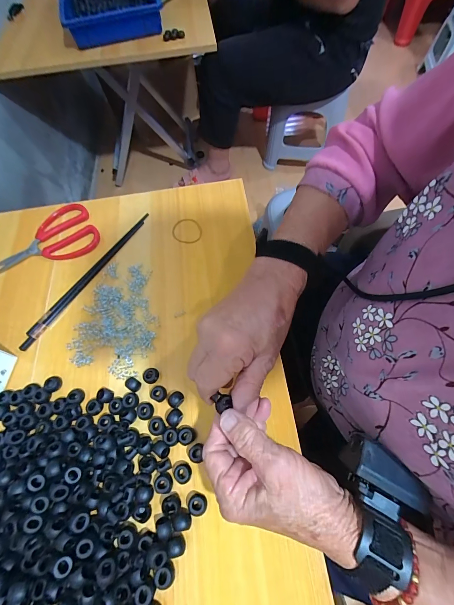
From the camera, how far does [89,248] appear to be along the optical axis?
1.431 feet

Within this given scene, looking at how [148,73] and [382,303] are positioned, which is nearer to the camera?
[382,303]

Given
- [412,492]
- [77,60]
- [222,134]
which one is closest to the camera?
[412,492]

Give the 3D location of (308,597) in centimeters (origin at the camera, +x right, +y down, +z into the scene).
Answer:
(7.1, 25.4, 24.0)

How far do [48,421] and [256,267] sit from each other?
28.1cm

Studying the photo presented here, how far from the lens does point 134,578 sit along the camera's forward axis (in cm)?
24.3

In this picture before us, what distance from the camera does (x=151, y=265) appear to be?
40.9 cm

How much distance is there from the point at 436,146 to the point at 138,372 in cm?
36.6

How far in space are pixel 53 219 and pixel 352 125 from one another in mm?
440

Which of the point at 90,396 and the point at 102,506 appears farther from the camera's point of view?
the point at 90,396

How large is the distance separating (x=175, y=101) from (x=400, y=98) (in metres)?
1.35

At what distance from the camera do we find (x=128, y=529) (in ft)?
0.87

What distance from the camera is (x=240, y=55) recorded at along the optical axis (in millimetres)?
861

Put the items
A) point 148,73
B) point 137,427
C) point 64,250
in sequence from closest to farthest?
point 137,427, point 64,250, point 148,73

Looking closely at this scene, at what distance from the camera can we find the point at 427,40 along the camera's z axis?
167.1cm

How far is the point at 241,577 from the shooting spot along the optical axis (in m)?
0.25

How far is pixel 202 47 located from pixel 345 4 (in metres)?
0.38

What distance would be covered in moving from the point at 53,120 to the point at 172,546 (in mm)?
1769

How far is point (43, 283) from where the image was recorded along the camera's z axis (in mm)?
411

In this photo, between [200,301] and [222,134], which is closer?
[200,301]

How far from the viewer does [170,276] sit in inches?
15.87

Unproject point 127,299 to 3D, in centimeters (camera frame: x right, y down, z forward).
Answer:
(-13.3, -0.3, 38.3)

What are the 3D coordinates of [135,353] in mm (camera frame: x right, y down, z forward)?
(-112, 63, 350)
